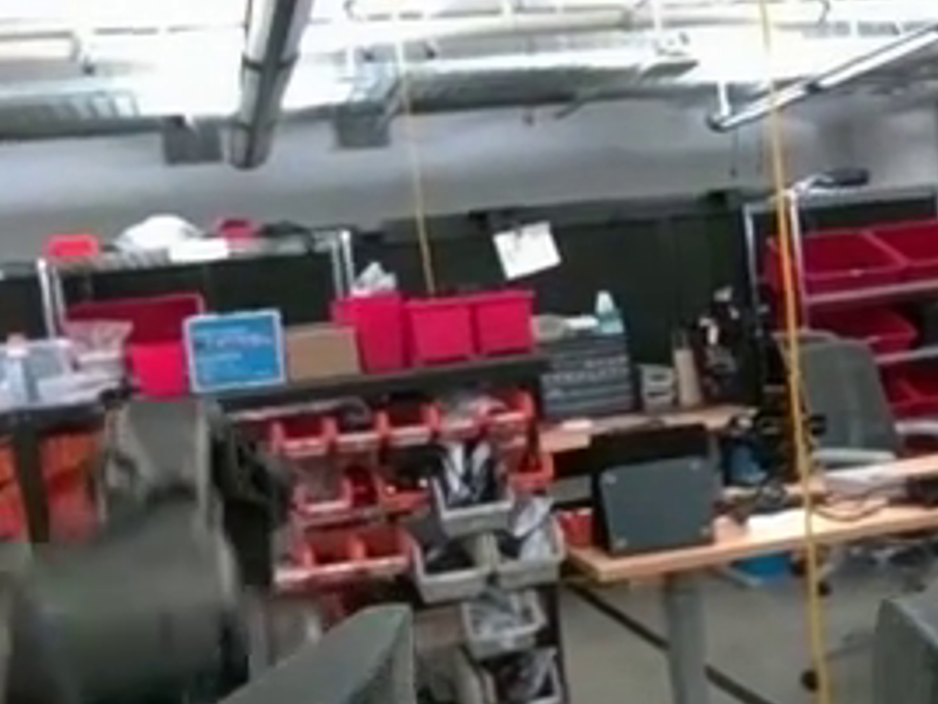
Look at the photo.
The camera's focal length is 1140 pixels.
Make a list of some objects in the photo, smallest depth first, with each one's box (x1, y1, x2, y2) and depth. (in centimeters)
1. cardboard box: [284, 326, 360, 382], 222.8 cm
2. red storage bin: [332, 294, 410, 375], 224.5 cm
3. red storage bin: [402, 298, 476, 368], 227.3 cm
4. red storage bin: [466, 291, 536, 357], 231.9 cm
5. red storage bin: [816, 308, 920, 357], 499.2 cm
6. red storage bin: [763, 231, 906, 298], 500.9 cm

